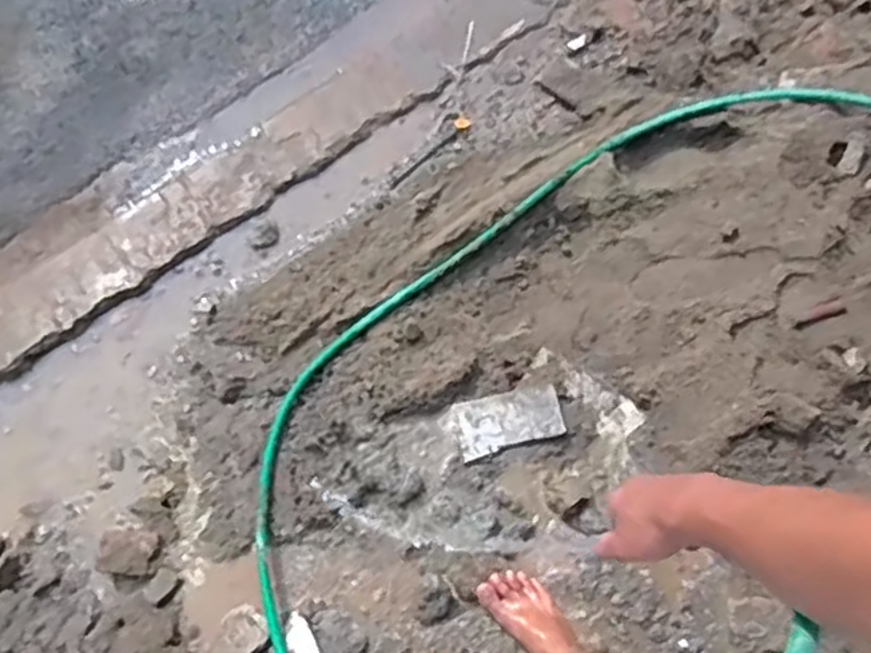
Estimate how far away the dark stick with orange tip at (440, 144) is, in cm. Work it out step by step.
Edges: (389, 182), (469, 118)
Actual span ≈ 22.0 cm
Span in the image = √((469 - 389)² + (182 - 118)²) = 102 px
Focal length ≈ 810 px
Distance = focal length · actual span / span in the image = 810 · 22.0 / 102 = 174.7 cm
